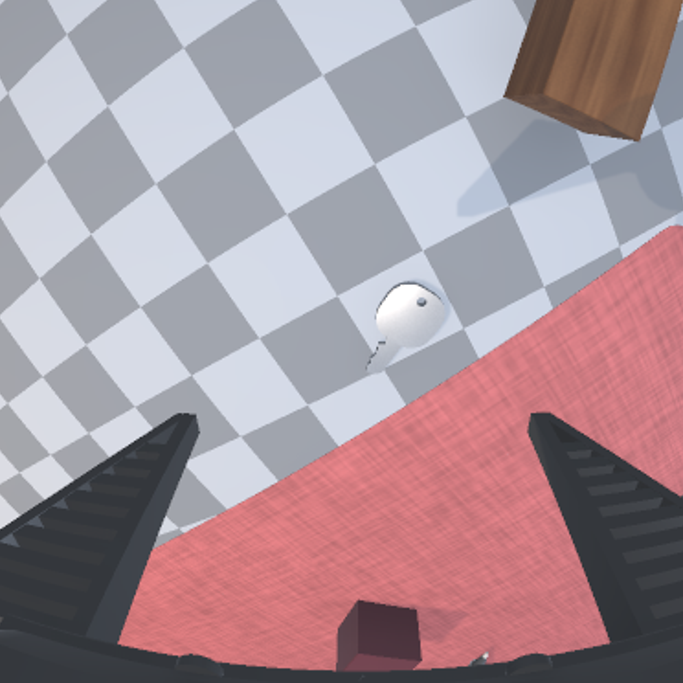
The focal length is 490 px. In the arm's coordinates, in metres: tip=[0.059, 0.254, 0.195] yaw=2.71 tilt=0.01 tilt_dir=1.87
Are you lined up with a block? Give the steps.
Block: pixel (608, 6)
Spot straight below the gripper: (361, 281)
Offset right in the picture ≈ 0.075 m
Offset up in the picture ≈ 0.105 m
Picture right, in the arm's axes = (cos(yaw), sin(yaw)) = (cos(2.71), sin(2.71)) = (-0.908, 0.418)
Picture up, in the arm's axes = (-sin(yaw), cos(yaw)) = (-0.418, -0.908)
Move = offset right × picture right + offset up × picture up = 0.075 × (-0.908, 0.418) + 0.105 × (-0.418, -0.908) = (-0.112, -0.064) m
Target = tip + move = (0.059, 0.254) + (-0.112, -0.064) = (-0.053, 0.190) m
Length of the move = √((-0.112)² + (-0.064)²) = 0.129 m
Lined up (within 0.02 m)? 0.129 ≥ 0.02, so no
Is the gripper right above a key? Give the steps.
Key: pixel (404, 322)
Spot straight below the gripper: (361, 281)
Offset right in the picture ≈ 0.017 m
Offset up in the picture ≈ -0.016 m
Picture right, in the arm's axes = (cos(yaw), sin(yaw)) = (cos(2.71), sin(2.71)) = (-0.908, 0.418)
Picture up, in the arm's axes = (-sin(yaw), cos(yaw)) = (-0.418, -0.908)
Move = offset right × picture right + offset up × picture up = 0.017 × (-0.908, 0.418) + (-0.016) × (-0.418, -0.908) = (-0.009, 0.022) m
Target = tip + move = (0.059, 0.254) + (-0.009, 0.022) = (0.050, 0.276) m
Length of the move = √((-0.009)² + 0.022²) = 0.024 m
Lined up (within 0.02 m)? 0.024 ≥ 0.02, so no
